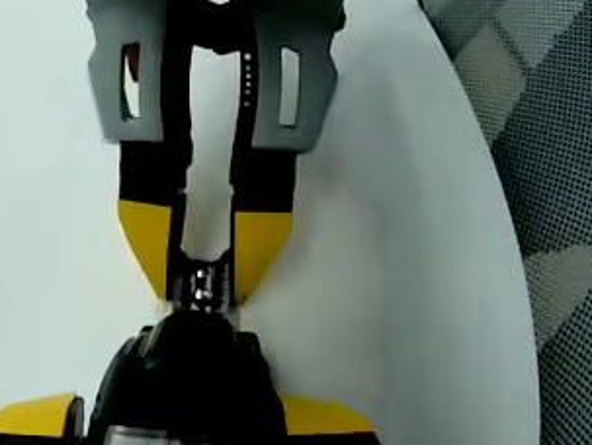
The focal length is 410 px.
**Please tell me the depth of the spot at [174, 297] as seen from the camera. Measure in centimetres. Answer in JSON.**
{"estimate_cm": 17.0}

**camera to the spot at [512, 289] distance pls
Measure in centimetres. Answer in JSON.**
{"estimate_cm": 20.9}

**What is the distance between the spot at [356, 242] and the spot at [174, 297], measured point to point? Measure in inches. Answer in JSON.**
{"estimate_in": 3.6}

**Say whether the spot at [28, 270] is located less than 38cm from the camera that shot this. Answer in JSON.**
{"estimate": true}

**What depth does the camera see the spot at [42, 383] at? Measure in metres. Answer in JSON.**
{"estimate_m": 0.146}

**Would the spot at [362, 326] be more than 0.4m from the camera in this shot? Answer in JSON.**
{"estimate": false}

